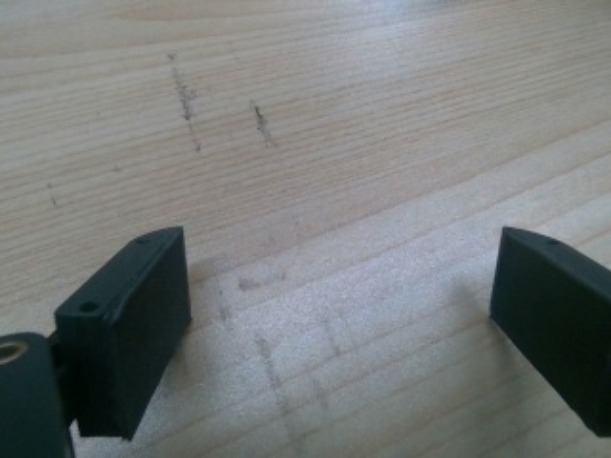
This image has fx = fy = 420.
<question>I want to know how far the spot at [337, 384] is from the camera.</question>
<answer>Approximately 9.8 centimetres.</answer>
<question>Does the spot at [350, 105] appear closer to the camera than the spot at [6, 252] in this picture?</question>
<answer>No.</answer>
<question>How far is the spot at [195, 182] from where the picture was taken?</question>
<answer>Approximately 11.9 centimetres.</answer>
<question>Would you say the spot at [438, 23] lies more than 10 centimetres from where the camera is?</question>
<answer>Yes.</answer>
<question>distance from camera to the spot at [552, 195]?</question>
<answer>Approximately 12.2 centimetres.</answer>
<question>Not the pixel distance, the real one: how far is the spot at [438, 23] from the spot at [552, 195]?</question>
<answer>Approximately 7.5 centimetres.</answer>
<question>Find the depth of the spot at [46, 77].</question>
<answer>Approximately 13.4 centimetres.</answer>
